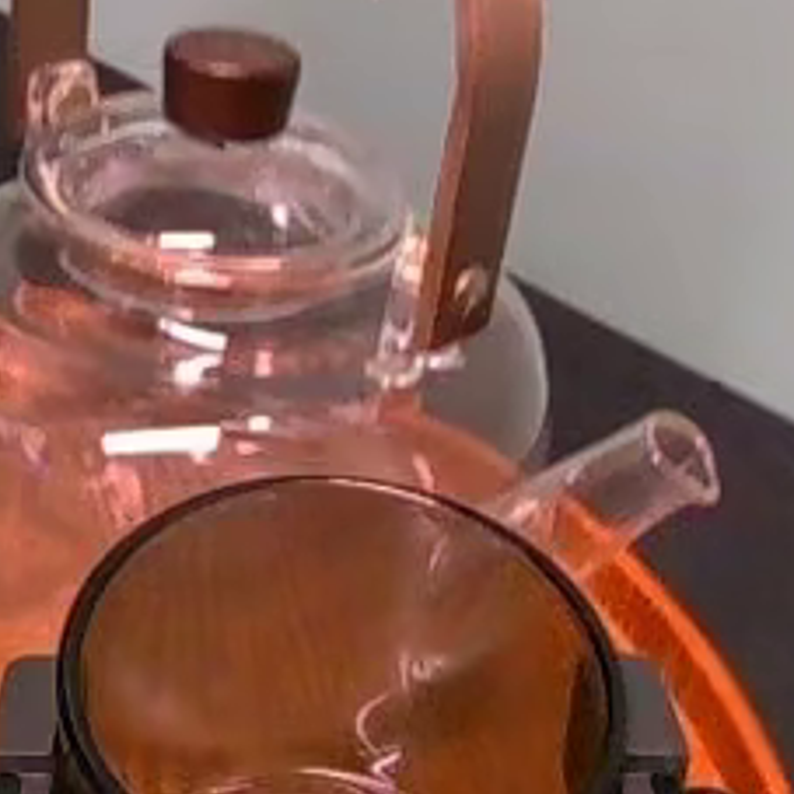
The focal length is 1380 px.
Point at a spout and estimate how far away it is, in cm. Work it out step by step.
Pixel: (648, 470)
Edge pixels: (584, 448), (634, 540)
Size in pixels = √((634 - 584)² + (540 - 448)²) = 105 px
Actual size ≈ 1.7 cm
Depth = focal length · actual size / size in pixels = 1380 · 1.7 / 105 = 22.3 cm
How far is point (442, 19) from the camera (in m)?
0.50
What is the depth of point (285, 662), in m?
0.20
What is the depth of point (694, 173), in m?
0.44
